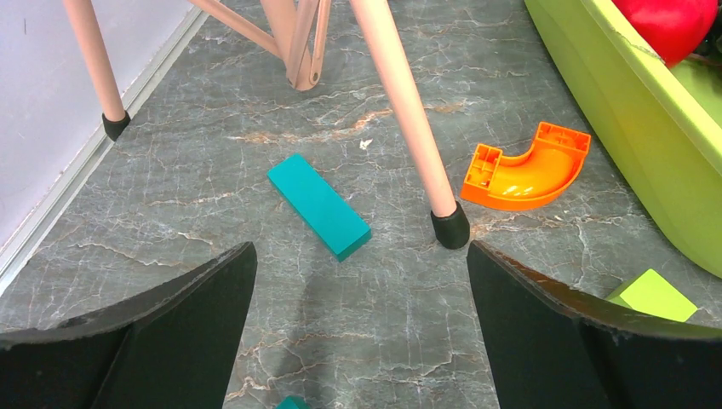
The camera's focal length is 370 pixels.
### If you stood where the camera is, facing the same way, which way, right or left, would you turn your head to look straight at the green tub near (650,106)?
right

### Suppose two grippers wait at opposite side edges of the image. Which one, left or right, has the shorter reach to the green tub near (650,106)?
right

